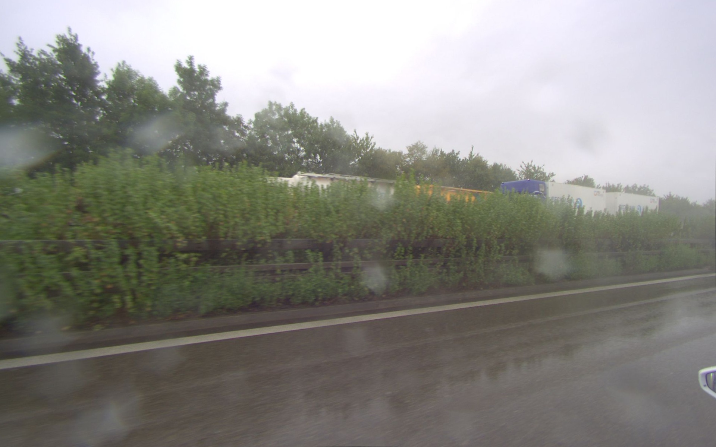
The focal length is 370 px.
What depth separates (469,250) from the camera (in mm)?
9054

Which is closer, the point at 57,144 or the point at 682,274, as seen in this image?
the point at 682,274

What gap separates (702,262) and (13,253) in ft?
73.2

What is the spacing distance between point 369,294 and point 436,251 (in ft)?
7.05

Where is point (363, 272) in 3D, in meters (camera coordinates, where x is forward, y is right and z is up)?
(6.94, 0.05, -0.84)

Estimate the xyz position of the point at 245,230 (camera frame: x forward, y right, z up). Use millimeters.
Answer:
(5992, -1873, -63)

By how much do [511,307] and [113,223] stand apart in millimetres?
8425

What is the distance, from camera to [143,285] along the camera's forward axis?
524 cm

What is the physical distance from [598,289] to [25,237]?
45.3 feet

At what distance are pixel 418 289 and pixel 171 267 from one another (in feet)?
15.4

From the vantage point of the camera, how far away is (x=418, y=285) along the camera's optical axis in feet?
25.3

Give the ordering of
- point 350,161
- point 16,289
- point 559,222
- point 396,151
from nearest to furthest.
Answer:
point 16,289 < point 559,222 < point 350,161 < point 396,151

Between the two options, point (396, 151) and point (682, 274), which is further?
point (396, 151)

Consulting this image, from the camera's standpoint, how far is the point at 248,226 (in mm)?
6001

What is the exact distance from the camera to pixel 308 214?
6805 mm

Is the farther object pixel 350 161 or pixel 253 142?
pixel 350 161

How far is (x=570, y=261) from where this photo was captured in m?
10.6

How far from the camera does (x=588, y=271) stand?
36.1ft

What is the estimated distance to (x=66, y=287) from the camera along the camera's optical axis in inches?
186

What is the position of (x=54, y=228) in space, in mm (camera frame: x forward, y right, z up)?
(5465, -4558, -37)

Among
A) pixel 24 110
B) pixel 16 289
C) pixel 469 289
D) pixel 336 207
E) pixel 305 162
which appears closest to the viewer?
pixel 16 289

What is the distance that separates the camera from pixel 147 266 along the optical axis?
5.26 m

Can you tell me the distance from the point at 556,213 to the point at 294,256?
27.7 ft
